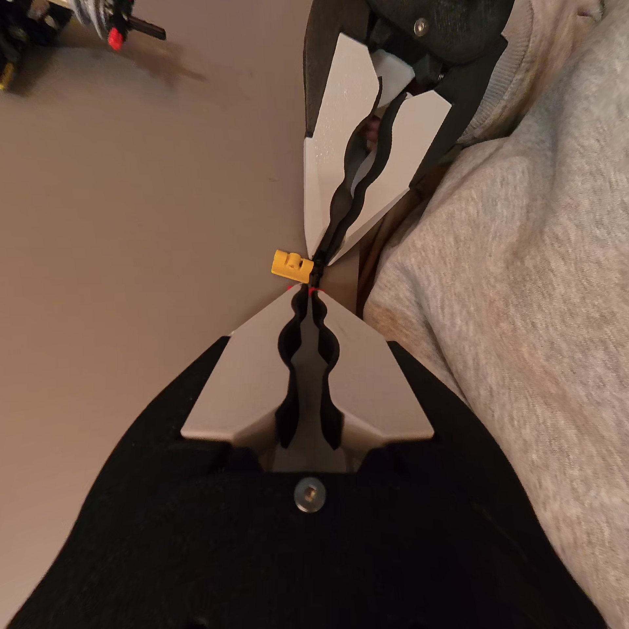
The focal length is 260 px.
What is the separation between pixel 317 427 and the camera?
0.148 metres

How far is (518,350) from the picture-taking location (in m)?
0.132

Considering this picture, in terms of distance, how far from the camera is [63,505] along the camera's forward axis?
105mm

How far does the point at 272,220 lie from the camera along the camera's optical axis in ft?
0.566

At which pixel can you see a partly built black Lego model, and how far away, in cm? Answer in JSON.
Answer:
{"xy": [20, 41], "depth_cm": 14.0}

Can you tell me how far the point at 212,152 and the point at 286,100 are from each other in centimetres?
8.2

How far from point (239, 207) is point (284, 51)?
0.159m

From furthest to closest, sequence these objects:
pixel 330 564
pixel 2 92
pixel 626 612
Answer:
1. pixel 2 92
2. pixel 626 612
3. pixel 330 564

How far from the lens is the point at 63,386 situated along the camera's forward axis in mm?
115

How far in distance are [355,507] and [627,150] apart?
0.610 feet

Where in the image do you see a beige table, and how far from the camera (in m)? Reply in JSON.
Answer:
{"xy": [136, 238], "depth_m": 0.141}

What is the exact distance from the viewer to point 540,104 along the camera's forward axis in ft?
0.571

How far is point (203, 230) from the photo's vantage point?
15.5 centimetres

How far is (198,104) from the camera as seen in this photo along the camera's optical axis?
0.578 ft

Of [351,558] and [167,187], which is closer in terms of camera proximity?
[351,558]

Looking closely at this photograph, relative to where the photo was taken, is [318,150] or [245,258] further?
[245,258]

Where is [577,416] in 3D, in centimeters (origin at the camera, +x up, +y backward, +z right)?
(-4.5, -11.5, 11.5)

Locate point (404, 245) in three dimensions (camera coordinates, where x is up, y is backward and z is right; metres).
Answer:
(0.036, -0.139, 0.048)

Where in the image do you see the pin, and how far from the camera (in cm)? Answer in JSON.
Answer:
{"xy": [316, 272], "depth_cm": 16.6}

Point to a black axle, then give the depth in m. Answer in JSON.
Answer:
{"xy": [146, 28], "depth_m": 0.133}
